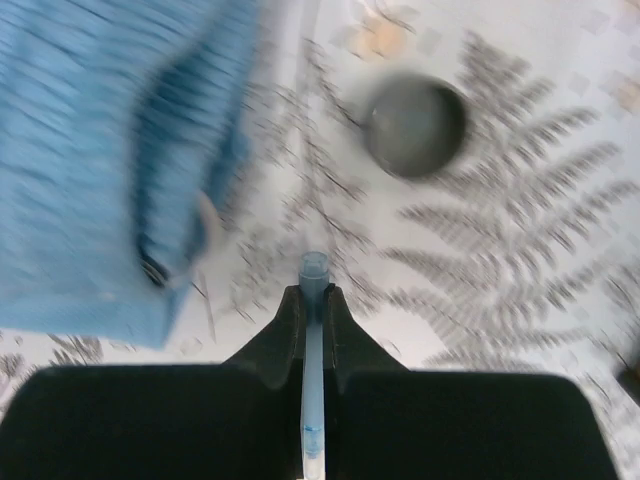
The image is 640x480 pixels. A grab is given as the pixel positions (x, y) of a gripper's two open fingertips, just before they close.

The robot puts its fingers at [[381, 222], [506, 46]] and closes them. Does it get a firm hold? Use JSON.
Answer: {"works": true}

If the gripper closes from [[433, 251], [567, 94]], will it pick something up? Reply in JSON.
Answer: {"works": false, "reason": "misses"}

